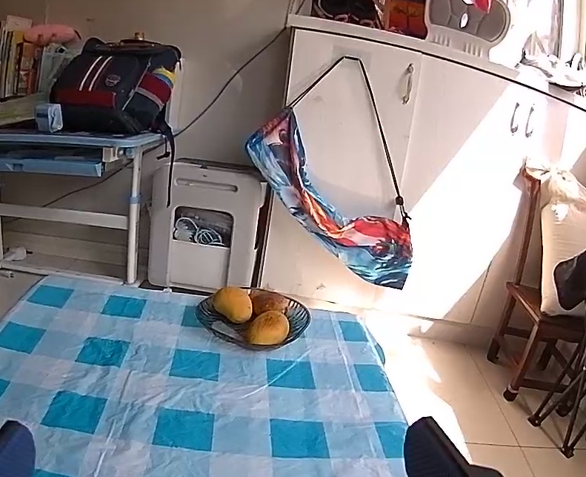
From the viewpoint of this photo, point (x=184, y=228) is 149 centimetres away.
Looking through the camera, point (x=529, y=138) is about 139 centimetres away.
The distance between the lens and point (x=455, y=472) is 8 centimetres.
From the viewpoint of this photo, point (x=135, y=446) is 36 centimetres away.
